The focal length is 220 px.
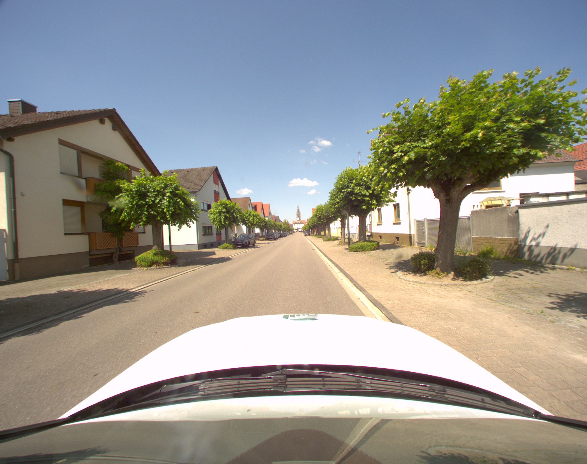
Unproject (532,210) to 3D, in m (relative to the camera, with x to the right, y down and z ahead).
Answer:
(7.25, -0.60, 6.78)

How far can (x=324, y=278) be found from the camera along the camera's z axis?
710cm

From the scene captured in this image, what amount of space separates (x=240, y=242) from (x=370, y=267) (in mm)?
19291

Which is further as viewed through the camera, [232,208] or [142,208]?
[232,208]

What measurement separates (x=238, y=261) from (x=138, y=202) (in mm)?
5554

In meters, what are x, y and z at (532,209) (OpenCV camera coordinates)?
(7.24, -0.64, 6.78)

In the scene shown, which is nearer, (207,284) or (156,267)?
(207,284)

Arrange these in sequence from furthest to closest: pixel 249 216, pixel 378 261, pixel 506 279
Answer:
pixel 249 216
pixel 378 261
pixel 506 279

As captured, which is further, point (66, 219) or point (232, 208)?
point (232, 208)

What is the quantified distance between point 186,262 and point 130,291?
6357mm

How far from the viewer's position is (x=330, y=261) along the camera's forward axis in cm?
1092

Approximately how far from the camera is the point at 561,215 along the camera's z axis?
603 centimetres

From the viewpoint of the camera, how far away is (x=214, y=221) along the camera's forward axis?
23236 millimetres

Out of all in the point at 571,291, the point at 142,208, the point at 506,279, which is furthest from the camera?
the point at 142,208

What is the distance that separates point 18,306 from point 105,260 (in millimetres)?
9745

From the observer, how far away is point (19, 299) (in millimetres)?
5945

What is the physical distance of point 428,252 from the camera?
681cm

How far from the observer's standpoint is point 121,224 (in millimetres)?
12422

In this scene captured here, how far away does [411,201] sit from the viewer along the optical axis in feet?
45.8

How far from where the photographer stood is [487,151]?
414 centimetres

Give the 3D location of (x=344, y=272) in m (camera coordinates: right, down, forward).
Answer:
(1.64, 1.46, 7.73)

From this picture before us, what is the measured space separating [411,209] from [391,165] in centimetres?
1003

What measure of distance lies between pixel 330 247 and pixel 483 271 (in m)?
13.0
